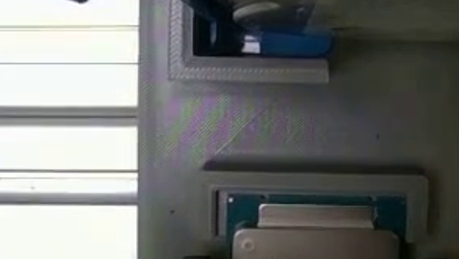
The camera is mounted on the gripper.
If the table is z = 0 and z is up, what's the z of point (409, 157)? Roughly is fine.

0 mm

